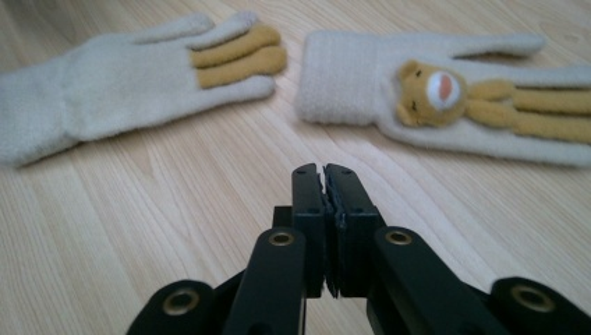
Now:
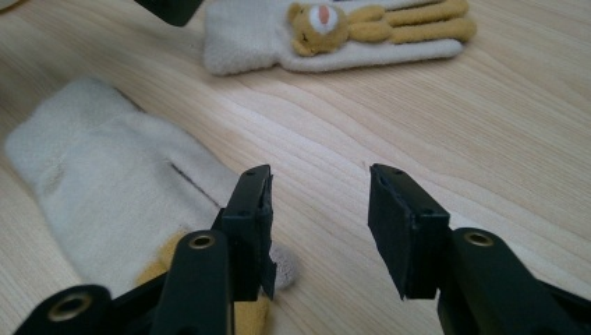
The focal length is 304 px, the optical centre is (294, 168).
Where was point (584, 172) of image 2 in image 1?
out of view
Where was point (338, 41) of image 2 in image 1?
[451, 118]
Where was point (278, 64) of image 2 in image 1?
[374, 125]
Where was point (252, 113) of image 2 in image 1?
hidden
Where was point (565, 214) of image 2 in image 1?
out of view
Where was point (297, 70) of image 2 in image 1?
[395, 139]
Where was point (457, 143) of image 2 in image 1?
[565, 282]
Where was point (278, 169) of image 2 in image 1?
hidden
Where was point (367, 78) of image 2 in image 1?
[471, 167]
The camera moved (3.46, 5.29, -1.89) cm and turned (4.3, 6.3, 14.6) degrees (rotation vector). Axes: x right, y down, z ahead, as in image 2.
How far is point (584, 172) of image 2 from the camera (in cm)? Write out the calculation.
Same point in image 1: out of view, so can't triangulate
Estimated depth: about 17.9 cm
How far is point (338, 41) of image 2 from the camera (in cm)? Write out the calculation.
Same point in image 1: (451, 118)
Lens distortion: small
Corrected for the turn = (451, 118) rotated by (-4.3, -6.3, -14.6) degrees = (396, 111)
Shift in y = 111 - 41 = 70 px
Pixels from centre = 111 - 168 = -57 px
Depth = (focal length * move down - pixels from centre * move ahead) / shift = (304 * 5.29 - (-57) * (-1.89)) / 70 = (1608.16 - 107.73) / 70 = 1500.43 / 70 = 21.4 cm
